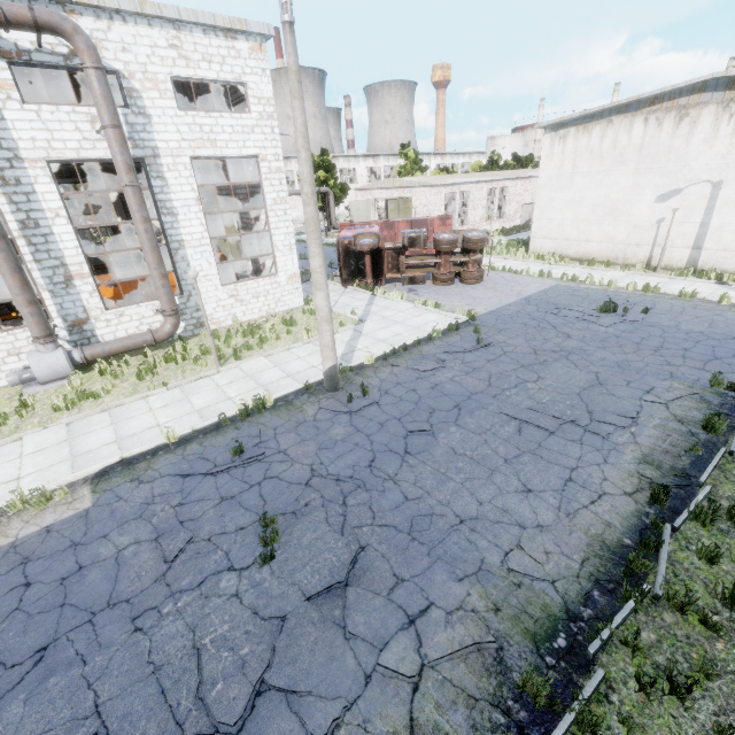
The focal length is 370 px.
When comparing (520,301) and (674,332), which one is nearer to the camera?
(674,332)

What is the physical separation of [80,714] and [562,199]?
29501 mm

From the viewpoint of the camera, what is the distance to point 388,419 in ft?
31.7

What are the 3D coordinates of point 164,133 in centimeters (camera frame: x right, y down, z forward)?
(-751, -865, 1361)

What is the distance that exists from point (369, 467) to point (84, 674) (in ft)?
17.4

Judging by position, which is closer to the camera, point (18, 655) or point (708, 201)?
point (18, 655)

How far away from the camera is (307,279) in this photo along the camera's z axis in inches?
931

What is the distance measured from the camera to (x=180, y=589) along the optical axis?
5.86 m

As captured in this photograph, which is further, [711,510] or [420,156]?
[420,156]

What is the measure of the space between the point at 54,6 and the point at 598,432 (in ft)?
63.7

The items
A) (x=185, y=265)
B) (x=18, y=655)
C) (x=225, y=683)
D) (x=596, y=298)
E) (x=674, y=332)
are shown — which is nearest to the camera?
(x=225, y=683)

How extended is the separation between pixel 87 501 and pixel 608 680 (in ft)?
31.0

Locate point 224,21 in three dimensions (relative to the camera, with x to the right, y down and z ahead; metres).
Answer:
(-5.23, -12.68, 13.45)

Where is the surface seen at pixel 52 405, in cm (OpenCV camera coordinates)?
(-942, 115, 1098)

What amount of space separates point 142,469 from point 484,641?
7.78 metres

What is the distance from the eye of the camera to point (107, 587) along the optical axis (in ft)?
19.6

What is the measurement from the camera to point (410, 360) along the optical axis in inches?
502

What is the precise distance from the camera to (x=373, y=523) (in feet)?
22.2

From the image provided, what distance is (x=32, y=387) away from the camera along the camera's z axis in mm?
12516

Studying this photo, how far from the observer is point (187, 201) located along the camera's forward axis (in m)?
14.7

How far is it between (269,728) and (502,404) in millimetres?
8010

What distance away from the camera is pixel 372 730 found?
4.20 metres

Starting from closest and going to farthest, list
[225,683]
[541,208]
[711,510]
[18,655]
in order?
[225,683] → [18,655] → [711,510] → [541,208]
